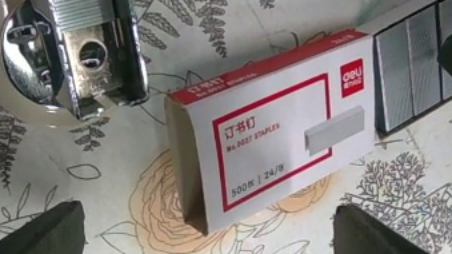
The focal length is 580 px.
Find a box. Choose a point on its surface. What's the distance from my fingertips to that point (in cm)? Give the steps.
Where the fingertips would meet: at (209, 212), depth ~ 14.9 cm
Box: at (271, 123), depth ~ 15.5 cm
Forward = object depth - fingertip depth = 15.5 - 14.9 = 0.6 cm
Right of the fingertips ~ 1.7 cm
Down from the fingertips ~ -2.3 cm
Total distance = sqrt(forward**2 + right**2 + down**2) = sqrt(0.6**2 + 1.7**2 + (-2.3)**2) = 2.9 cm
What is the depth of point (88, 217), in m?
0.158
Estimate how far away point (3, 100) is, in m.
0.131
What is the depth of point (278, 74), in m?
0.153
